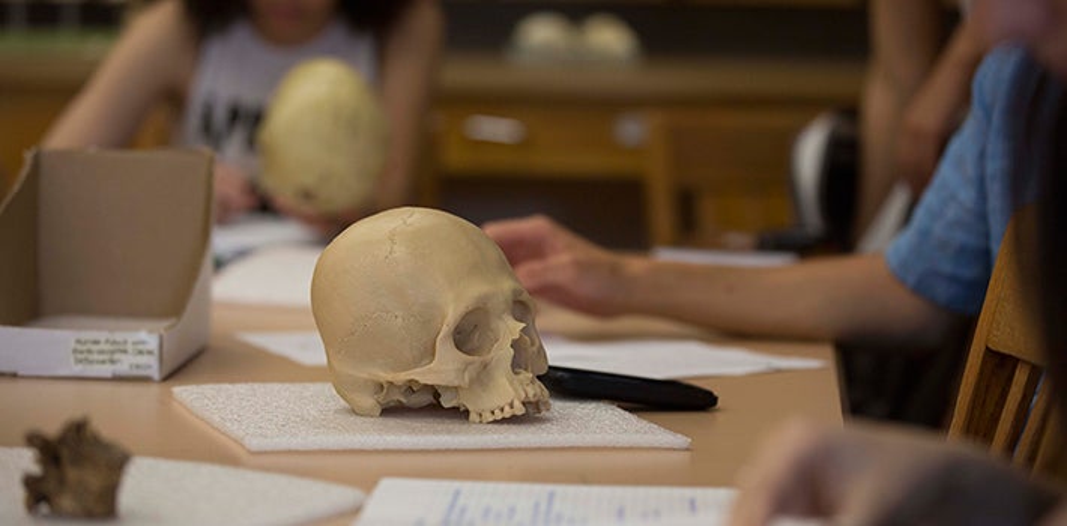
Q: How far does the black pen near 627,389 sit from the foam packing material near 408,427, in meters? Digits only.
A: 0.18
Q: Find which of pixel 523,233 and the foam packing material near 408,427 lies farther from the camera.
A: pixel 523,233
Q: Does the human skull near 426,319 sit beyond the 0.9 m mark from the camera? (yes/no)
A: yes
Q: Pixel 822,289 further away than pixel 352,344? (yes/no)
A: yes
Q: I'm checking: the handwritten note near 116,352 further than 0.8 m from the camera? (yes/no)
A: yes
